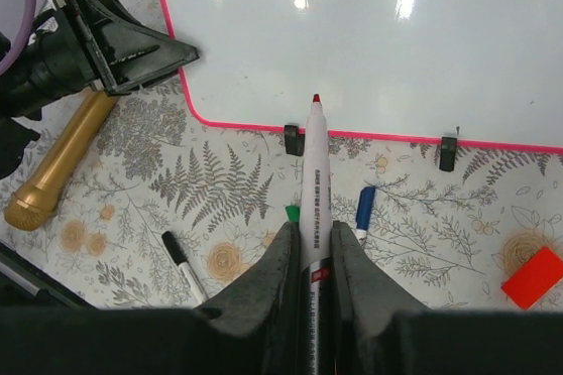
Tip to tip, the red block at x=544, y=269 measures about five centimetres.
From the gold microphone at x=29, y=209 to the red block at x=544, y=269 it is fifty-five centimetres.
Weighing the white marker at x=315, y=238 against the red block at x=544, y=269 for camera distance, the nearer is the white marker.
